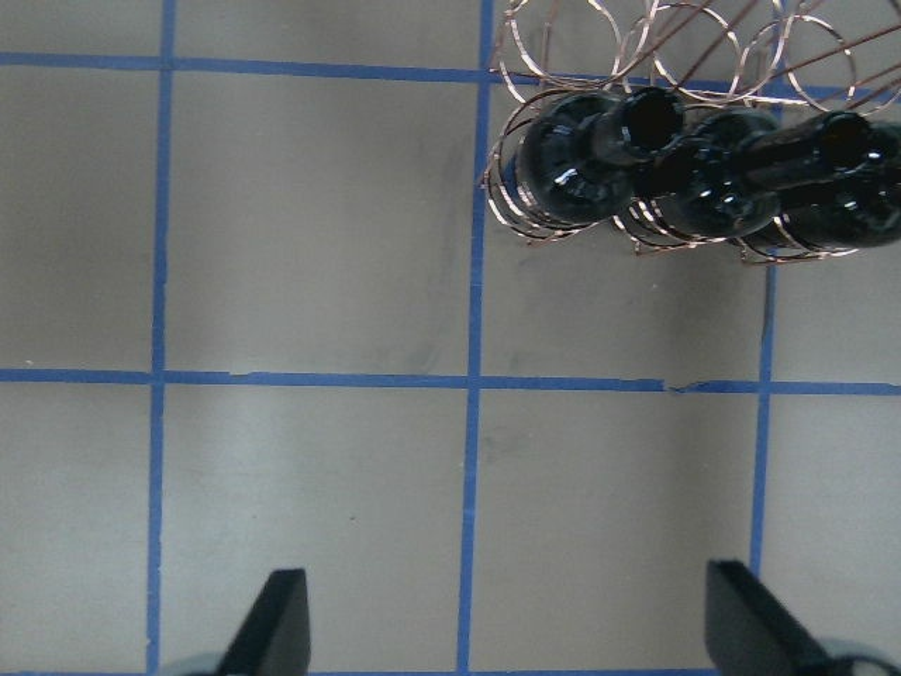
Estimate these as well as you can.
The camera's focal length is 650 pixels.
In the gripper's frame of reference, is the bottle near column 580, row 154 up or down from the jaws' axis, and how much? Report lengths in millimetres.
up by 134 mm
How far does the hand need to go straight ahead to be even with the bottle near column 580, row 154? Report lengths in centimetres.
17.8 cm
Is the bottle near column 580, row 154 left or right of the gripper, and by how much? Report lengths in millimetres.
right by 51 mm
